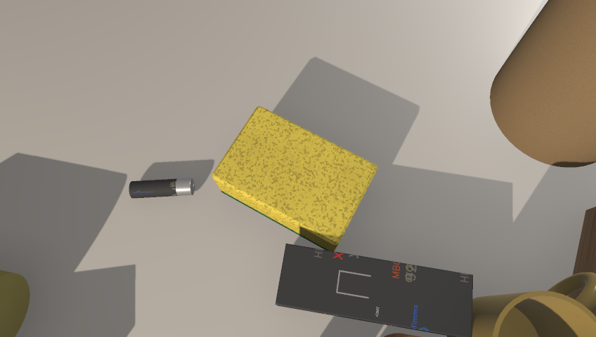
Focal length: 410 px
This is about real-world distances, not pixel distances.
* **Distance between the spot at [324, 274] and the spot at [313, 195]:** 5.8 cm
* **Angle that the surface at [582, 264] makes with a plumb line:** 0°
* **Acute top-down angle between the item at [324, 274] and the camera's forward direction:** 81°
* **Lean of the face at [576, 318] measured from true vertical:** 0°
